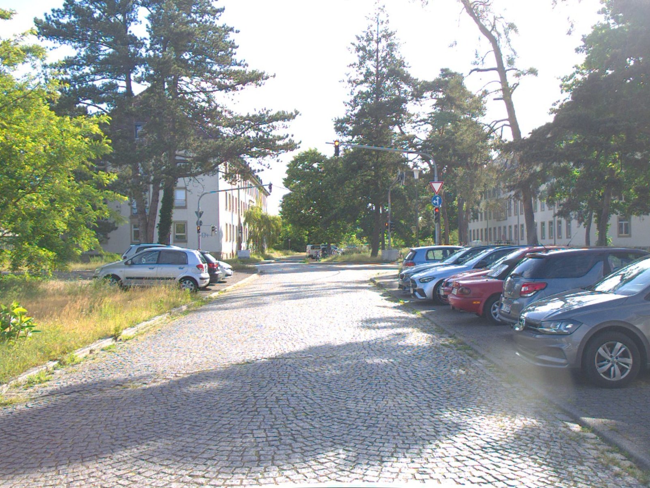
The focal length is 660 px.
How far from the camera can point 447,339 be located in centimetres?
1135

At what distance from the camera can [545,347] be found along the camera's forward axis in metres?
7.47

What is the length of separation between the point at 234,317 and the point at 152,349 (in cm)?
424

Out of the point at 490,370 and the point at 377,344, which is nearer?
the point at 490,370

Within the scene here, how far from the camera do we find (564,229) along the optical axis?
7729cm

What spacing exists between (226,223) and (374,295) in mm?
55687

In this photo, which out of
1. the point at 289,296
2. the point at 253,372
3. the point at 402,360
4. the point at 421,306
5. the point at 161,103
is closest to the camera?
the point at 253,372

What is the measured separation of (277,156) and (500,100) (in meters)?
14.0

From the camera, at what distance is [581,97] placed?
77.8ft

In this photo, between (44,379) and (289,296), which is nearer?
(44,379)

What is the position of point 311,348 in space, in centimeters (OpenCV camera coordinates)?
(-20, 150, 989)

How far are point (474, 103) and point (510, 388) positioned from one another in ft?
112

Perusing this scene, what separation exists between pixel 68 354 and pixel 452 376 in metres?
5.60

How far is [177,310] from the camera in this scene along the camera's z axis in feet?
54.5

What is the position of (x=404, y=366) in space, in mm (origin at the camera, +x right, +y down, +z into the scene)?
(1019, 1500, 8422)

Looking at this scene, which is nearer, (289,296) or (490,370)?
(490,370)

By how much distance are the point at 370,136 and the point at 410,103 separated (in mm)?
5139

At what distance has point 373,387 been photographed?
7213 millimetres

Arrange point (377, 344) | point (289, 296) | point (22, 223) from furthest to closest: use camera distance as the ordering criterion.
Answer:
point (289, 296), point (22, 223), point (377, 344)

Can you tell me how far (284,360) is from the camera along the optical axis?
28.7 feet

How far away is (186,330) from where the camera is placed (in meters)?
12.7

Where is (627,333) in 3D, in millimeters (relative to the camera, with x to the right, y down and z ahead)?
(3340, 941, 7165)

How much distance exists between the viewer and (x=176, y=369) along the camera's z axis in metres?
8.47
